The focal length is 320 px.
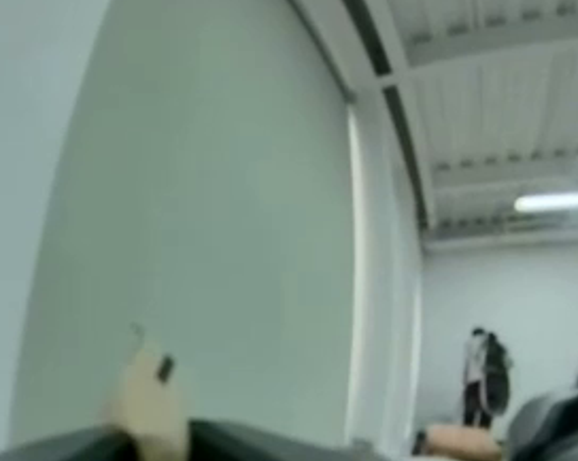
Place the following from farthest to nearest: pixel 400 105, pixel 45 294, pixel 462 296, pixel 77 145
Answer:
pixel 462 296
pixel 400 105
pixel 77 145
pixel 45 294

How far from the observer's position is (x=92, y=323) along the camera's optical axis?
307mm

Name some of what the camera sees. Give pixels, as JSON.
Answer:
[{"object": "toothbrush", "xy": [156, 406]}]

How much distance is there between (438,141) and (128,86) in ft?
9.809

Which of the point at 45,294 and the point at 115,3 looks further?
the point at 115,3

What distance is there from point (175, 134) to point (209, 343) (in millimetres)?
356

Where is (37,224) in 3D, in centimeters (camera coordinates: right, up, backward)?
(-13.2, 0.6, -13.6)

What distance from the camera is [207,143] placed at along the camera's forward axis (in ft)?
1.901

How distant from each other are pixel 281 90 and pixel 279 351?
767mm

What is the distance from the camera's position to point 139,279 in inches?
15.19

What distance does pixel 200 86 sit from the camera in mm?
589

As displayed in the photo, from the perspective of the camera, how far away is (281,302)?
797mm

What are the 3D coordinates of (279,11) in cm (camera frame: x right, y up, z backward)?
(1.6, 84.6, -117.4)

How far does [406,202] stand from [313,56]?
1788mm

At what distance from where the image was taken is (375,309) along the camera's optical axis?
1.555m

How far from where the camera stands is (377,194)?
1738mm

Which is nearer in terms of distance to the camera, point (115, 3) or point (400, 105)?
point (115, 3)

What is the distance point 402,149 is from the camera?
9.765ft
